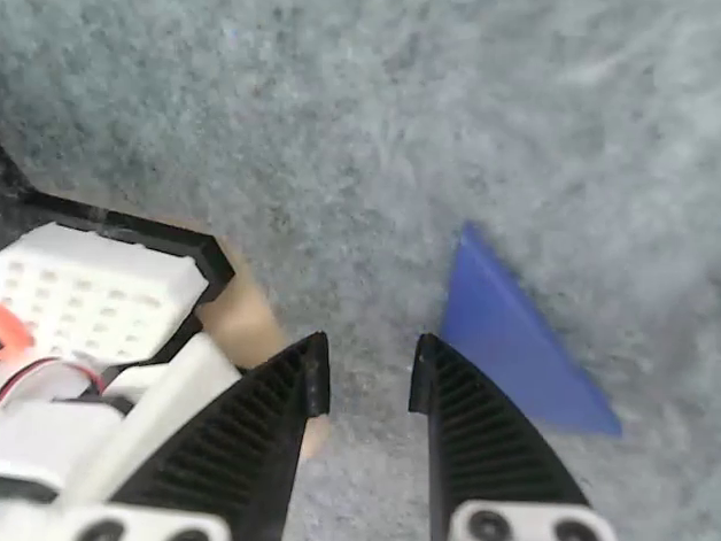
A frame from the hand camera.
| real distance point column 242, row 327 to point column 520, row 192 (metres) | 0.09 |
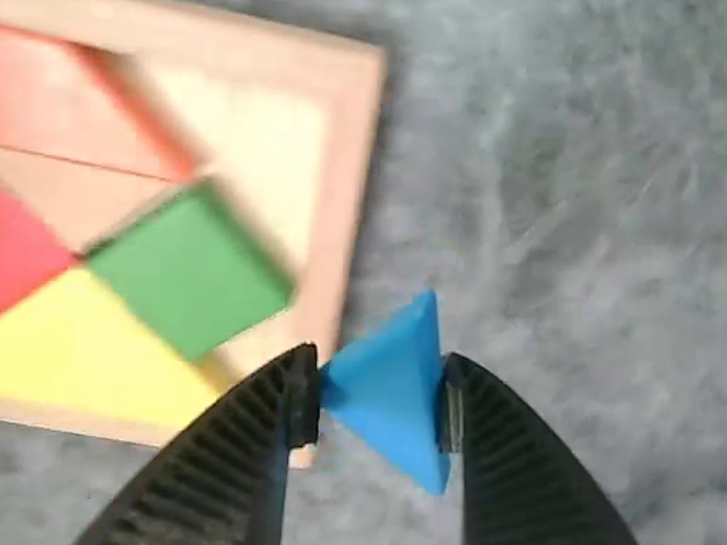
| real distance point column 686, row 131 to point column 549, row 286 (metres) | 0.05 |
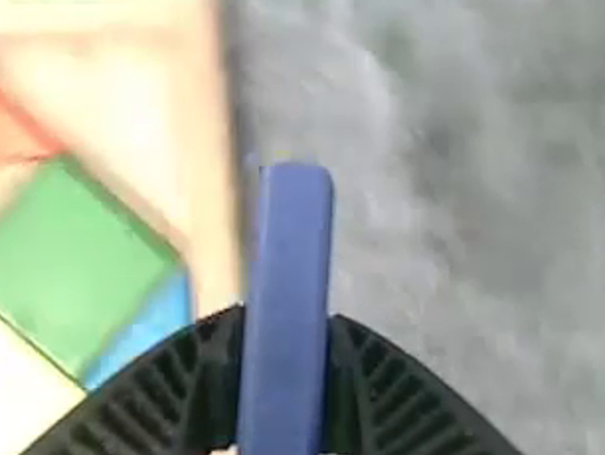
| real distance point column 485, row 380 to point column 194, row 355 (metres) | 0.11 |
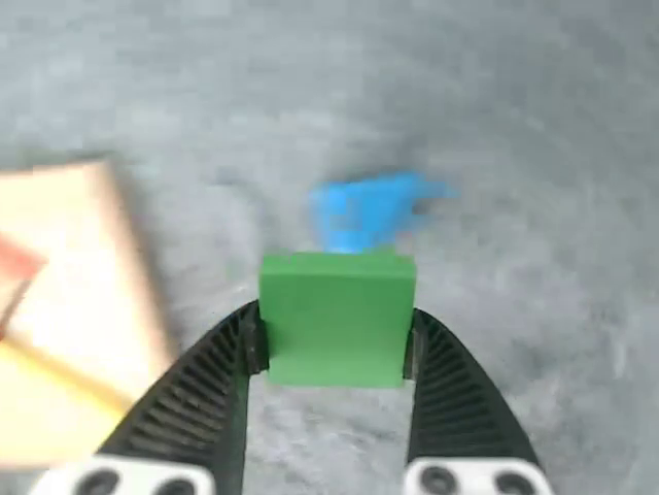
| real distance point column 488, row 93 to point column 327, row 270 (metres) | 0.08 |
